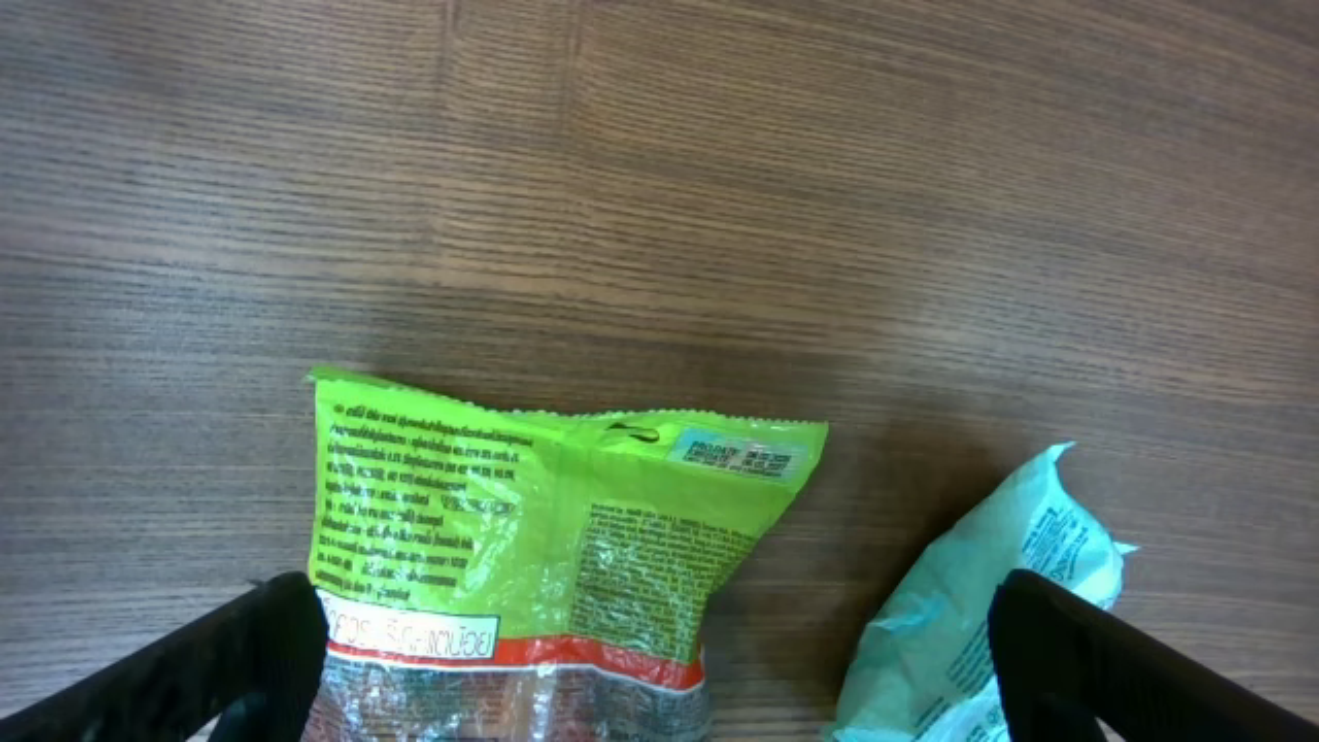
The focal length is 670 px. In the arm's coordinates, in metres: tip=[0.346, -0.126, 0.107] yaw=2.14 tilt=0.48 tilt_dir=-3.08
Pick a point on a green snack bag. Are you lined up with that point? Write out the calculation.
Green snack bag: at (532, 536)
Going straight down, the gripper lands at: (576, 482)
Gap right in the picture ≈ -0.011 m
Gap up in the picture ≈ -0.014 m
Picture right, in the arm's axes = (cos(yaw), sin(yaw)) = (cos(2.14), sin(2.14)) = (-0.539, 0.842)
Picture up, in the arm's axes = (-sin(yaw), cos(yaw)) = (-0.842, -0.539)
Move = gap right × picture right + gap up × picture up = -0.011 × (-0.539, 0.842) + (-0.014) × (-0.842, -0.539) = (0.018, -0.002) m
Goal = tip + move = (0.346, -0.126) + (0.018, -0.002) = (0.364, -0.128) m
Distance to move = √(0.018² + (-0.002)²) = 0.018 m
Lined up (within 0.02 m)? 0.018 < 0.02, so yes
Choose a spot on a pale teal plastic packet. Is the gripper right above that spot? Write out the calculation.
Pale teal plastic packet: at (922, 687)
Going straight down, the gripper lands at: (576, 482)
Gap right in the picture ≈ 0.113 m
Gap up in the picture ≈ -0.071 m
Picture right, in the arm's axes = (cos(yaw), sin(yaw)) = (cos(2.14), sin(2.14)) = (-0.539, 0.842)
Picture up, in the arm's axes = (-sin(yaw), cos(yaw)) = (-0.842, -0.539)
Move = gap right × picture right + gap up × picture up = 0.113 × (-0.539, 0.842) + (-0.071) × (-0.842, -0.539) = (-0.001, 0.133) m
Goal = tip + move = (0.346, -0.126) + (-0.001, 0.133) = (0.345, 0.007) m
Distance to move = √((-0.001)² + 0.133²) = 0.133 m
Lined up (within 0.02 m)? 0.133 ≥ 0.02, so no
